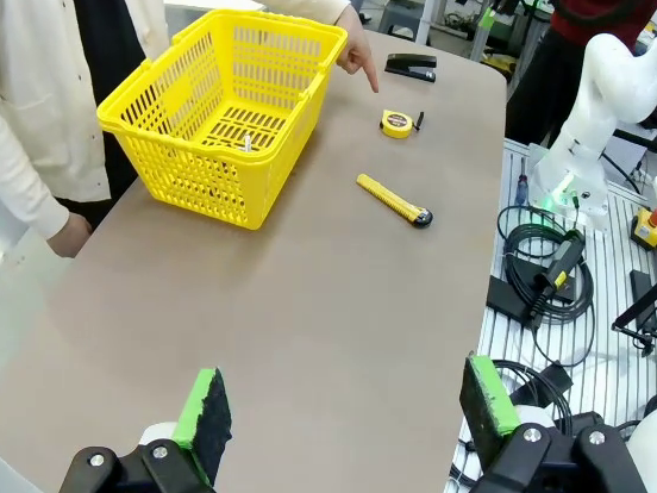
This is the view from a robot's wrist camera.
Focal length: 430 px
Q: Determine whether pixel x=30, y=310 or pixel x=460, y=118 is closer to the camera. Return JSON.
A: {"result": "pixel x=460, y=118"}
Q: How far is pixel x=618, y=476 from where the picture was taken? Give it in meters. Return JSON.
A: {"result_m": 0.080}
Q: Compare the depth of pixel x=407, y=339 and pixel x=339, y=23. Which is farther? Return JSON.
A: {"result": "pixel x=339, y=23"}
